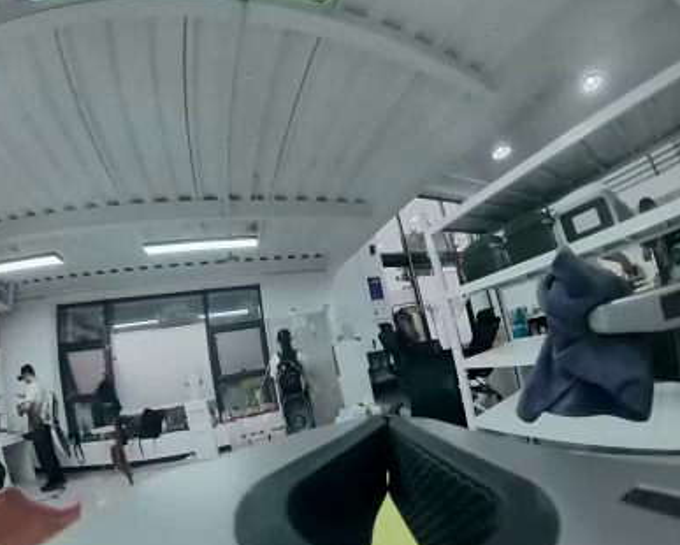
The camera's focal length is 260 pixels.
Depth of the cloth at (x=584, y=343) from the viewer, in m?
In camera coordinates, the cloth at (x=584, y=343) has a depth of 0.16 m.

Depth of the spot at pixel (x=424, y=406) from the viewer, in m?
In camera coordinates, the spot at pixel (x=424, y=406) has a depth of 1.98 m.

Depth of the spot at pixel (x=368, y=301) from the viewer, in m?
In camera coordinates, the spot at pixel (x=368, y=301) has a depth of 5.11 m.

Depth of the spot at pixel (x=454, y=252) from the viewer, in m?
In camera coordinates, the spot at pixel (x=454, y=252) has a depth of 6.88 m.

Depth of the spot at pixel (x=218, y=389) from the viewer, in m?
In camera coordinates, the spot at pixel (x=218, y=389) has a depth of 4.03 m.

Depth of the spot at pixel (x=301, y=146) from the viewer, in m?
In camera coordinates, the spot at pixel (x=301, y=146) has a depth of 2.20 m.

